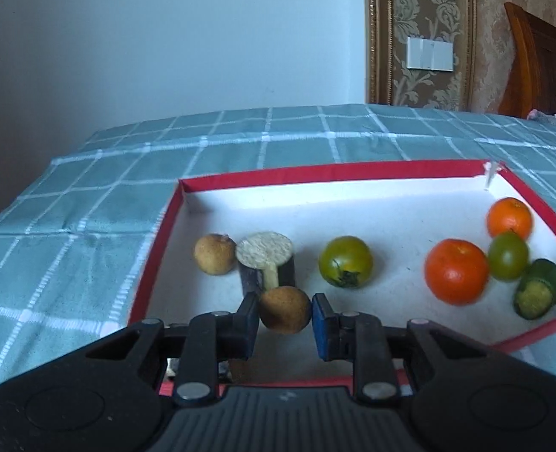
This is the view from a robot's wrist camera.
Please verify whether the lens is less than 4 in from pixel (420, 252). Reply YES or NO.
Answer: NO
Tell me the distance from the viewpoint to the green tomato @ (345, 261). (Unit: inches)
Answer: around 7.2 in
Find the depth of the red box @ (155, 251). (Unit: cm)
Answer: around 20.0 cm
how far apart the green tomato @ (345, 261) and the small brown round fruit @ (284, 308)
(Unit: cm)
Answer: around 6.3 cm
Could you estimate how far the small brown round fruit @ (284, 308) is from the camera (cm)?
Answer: around 13.5 cm
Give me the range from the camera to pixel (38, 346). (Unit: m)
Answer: around 0.167 m
